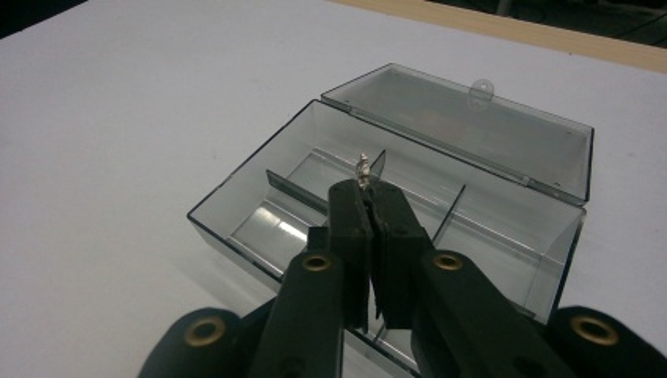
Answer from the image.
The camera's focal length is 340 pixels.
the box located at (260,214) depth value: 24.5 cm
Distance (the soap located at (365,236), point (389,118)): not visible
